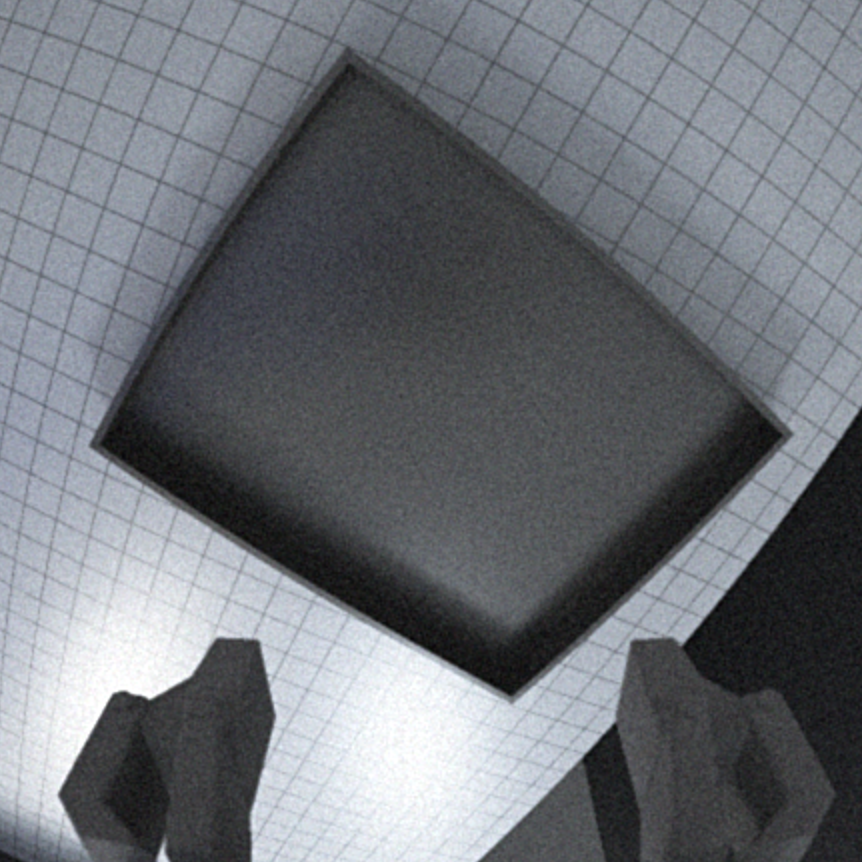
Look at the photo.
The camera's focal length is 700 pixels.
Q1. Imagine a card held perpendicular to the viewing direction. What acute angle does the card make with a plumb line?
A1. 67°.

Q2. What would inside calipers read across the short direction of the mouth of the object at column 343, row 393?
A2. 17.5 cm.

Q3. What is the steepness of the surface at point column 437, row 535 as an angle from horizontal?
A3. 0°.

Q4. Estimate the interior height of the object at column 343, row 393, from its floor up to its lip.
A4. 2.1 cm.

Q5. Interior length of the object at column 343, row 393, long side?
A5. 22.0 cm.

